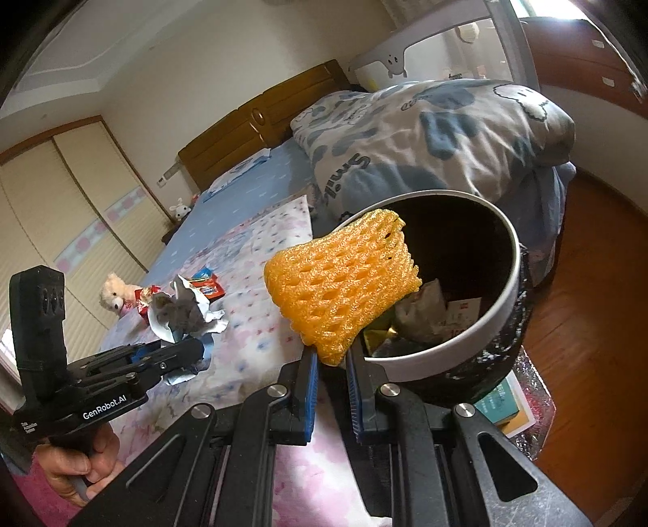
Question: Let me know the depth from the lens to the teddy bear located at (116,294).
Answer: The teddy bear located at (116,294) sits 60.7 centimetres from the camera.

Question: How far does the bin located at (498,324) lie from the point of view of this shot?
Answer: In camera coordinates, the bin located at (498,324) has a depth of 12.9 centimetres.

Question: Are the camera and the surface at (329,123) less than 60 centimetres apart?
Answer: No

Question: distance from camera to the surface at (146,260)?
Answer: The z-distance from the camera to the surface at (146,260) is 189.9 centimetres.

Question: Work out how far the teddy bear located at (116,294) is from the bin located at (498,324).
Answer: Going straight from the teddy bear located at (116,294) to the bin located at (498,324) covers 95.4 centimetres.

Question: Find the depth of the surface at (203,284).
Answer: The scene depth at the surface at (203,284) is 34.4 centimetres.

